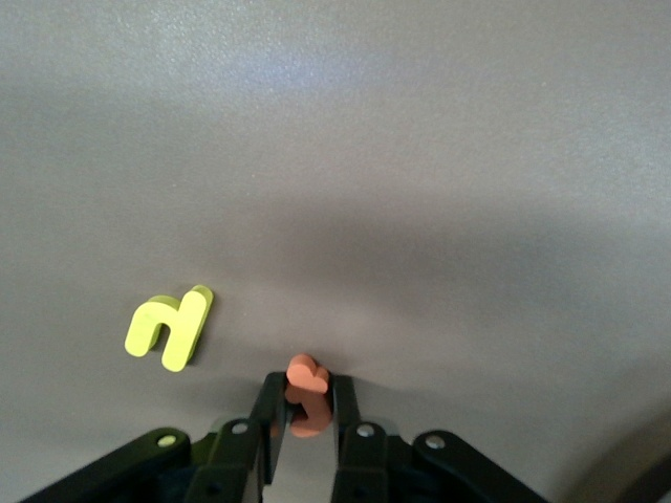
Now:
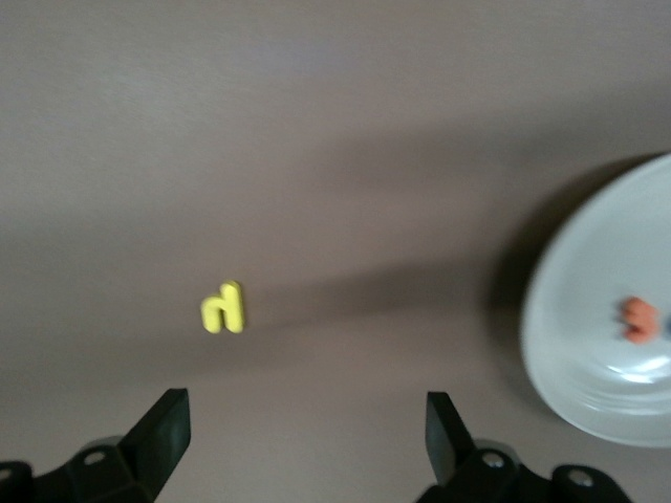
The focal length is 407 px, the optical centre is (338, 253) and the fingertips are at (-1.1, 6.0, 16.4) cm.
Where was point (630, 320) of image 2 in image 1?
out of view
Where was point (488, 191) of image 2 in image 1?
out of view
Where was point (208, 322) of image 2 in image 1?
[133, 335]
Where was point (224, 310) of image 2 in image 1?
[168, 327]
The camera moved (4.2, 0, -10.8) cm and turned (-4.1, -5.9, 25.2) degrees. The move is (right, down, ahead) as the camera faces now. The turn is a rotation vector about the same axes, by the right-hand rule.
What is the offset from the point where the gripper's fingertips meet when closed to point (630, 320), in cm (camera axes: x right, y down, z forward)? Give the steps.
In image 1: out of view, so can't triangulate
Depth ~ 25.8 cm
Right of the camera ~ 18.8 cm
Down from the camera ~ 4.3 cm
From the fingertips = (right, down, depth) - fingertips = (18.8, 4.3, 25.8) - (-1.1, 6.0, 16.4) = (19.9, -1.7, 9.4) cm
If I closed now, would that point be between the fingertips? no
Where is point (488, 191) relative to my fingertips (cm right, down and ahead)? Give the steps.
In image 1: out of view, so can't triangulate
Depth ~ 24.0 cm
Right of the camera = (x - centre x) * depth / focal length = (488 - 338) * 24.0 / 407 = 8.8 cm
Down from the camera = (y - centre y) * depth / focal length = (191 - 253) * 24.0 / 407 = -3.7 cm
From the fingertips = (right, down, depth) - fingertips = (8.8, -3.7, 24.0) - (-1.1, 6.0, 16.4) = (9.9, -9.7, 7.6) cm
If I closed now, would that point be between the fingertips? no
